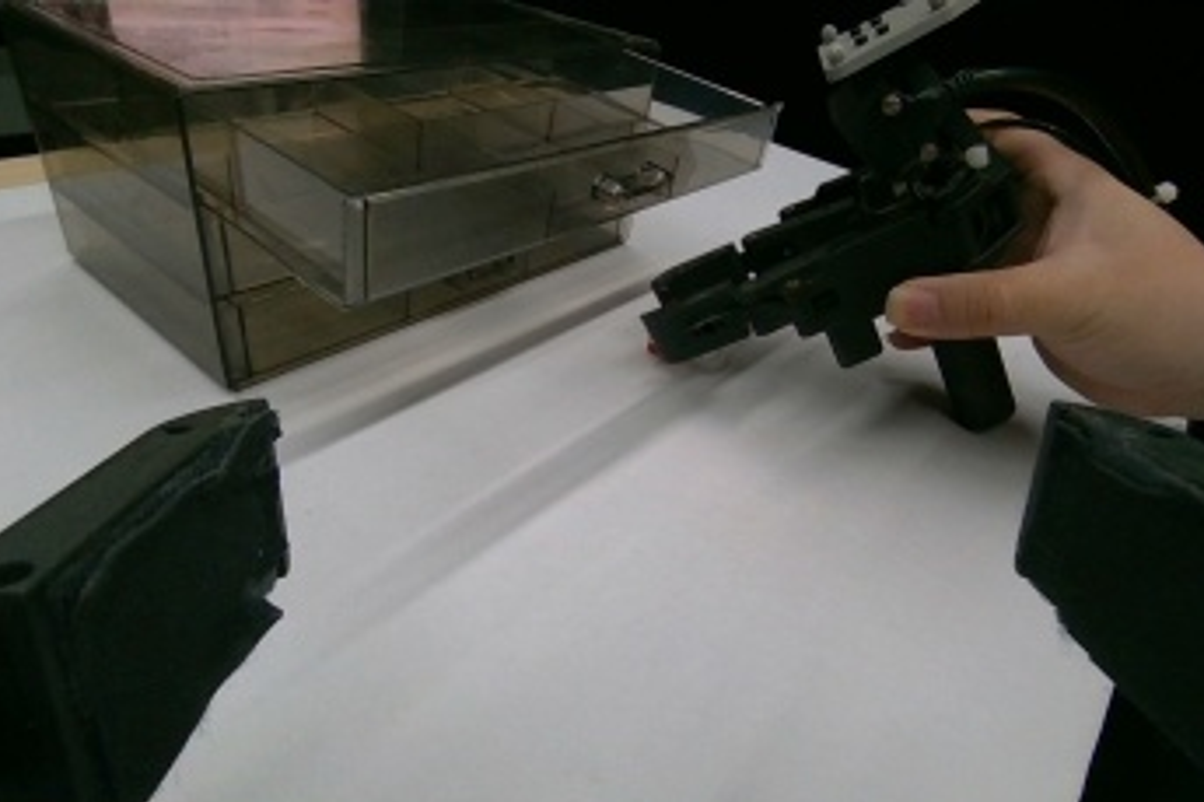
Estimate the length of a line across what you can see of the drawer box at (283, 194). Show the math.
True size ≈ 25.5 cm
Edge pixels: (54, 194), (684, 194)
Apparent size = 684 - 54 = 630 px
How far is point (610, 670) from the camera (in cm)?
20.4
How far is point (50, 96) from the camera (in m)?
0.277
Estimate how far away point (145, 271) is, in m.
0.280
